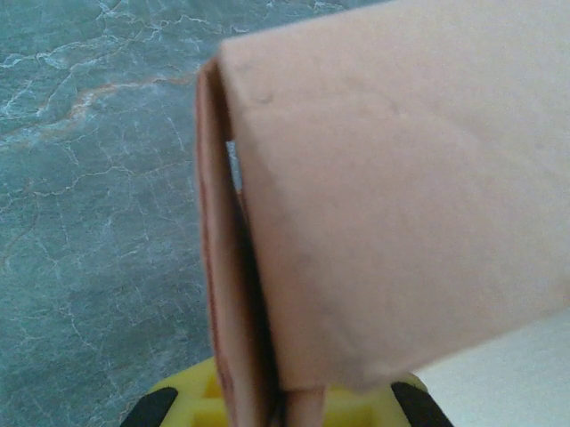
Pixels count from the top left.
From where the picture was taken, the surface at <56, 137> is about 6.9 inches away.
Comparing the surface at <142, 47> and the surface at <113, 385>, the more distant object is the surface at <142, 47>.
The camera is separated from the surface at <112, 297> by 6.7 inches.
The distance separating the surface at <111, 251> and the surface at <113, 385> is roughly 2.5 inches.
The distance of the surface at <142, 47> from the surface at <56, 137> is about 3.0 inches.
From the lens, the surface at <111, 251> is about 6.9 inches away.
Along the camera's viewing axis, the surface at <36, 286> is 6.2 inches out.
